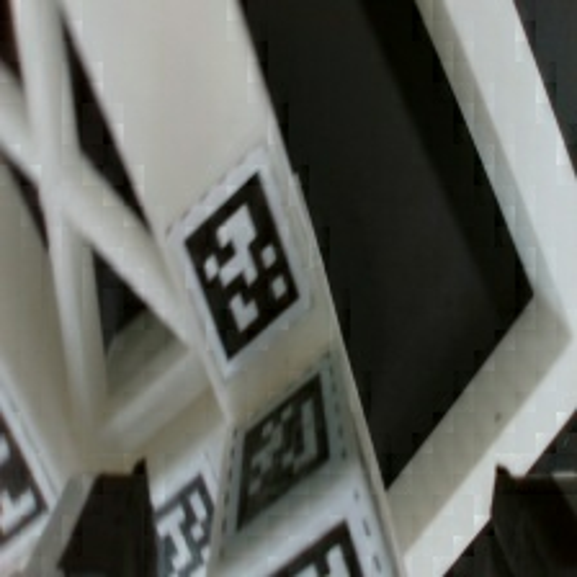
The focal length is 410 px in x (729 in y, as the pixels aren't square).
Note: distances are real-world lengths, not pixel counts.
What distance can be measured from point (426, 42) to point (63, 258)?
6.04 inches

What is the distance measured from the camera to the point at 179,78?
9.0 centimetres

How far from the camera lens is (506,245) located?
205 mm

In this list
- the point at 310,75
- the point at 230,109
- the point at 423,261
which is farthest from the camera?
the point at 423,261

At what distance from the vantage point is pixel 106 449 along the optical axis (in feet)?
0.371

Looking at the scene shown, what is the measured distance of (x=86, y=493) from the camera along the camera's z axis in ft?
0.241

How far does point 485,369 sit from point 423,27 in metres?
0.104

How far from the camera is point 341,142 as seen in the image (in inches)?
7.41

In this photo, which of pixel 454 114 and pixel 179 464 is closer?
pixel 179 464

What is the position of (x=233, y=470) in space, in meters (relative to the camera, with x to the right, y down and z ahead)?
(-0.013, 0.023, 0.090)

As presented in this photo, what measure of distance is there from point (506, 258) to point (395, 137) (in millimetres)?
69

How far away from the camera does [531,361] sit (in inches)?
7.69

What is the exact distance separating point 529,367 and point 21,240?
0.680ft

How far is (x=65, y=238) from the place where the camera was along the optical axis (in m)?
0.103

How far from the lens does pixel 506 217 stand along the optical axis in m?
0.200

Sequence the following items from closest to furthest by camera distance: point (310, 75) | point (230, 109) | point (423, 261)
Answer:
point (230, 109) → point (310, 75) → point (423, 261)

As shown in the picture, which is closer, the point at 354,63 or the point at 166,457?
the point at 166,457

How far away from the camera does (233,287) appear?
98mm

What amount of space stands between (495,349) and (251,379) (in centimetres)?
16.2

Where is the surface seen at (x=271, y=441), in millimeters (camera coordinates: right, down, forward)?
(-5, 19, 88)

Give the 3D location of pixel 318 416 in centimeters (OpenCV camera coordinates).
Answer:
(0.5, 1.5, 8.4)
